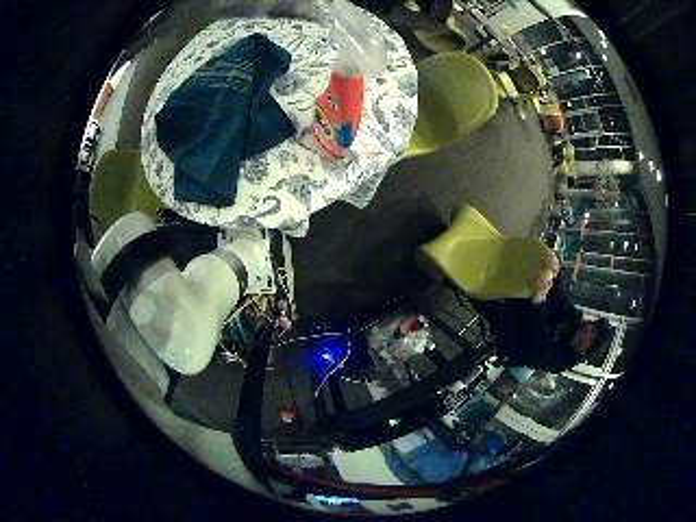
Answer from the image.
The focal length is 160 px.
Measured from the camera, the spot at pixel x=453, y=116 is 68 centimetres away.
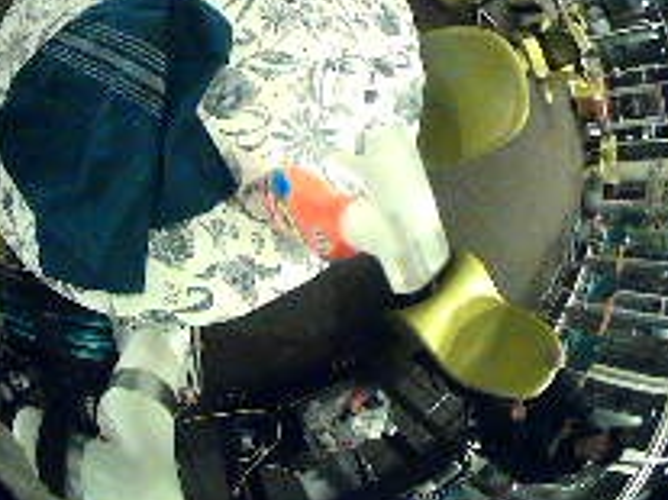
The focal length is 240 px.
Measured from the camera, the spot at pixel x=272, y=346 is 132 centimetres away.
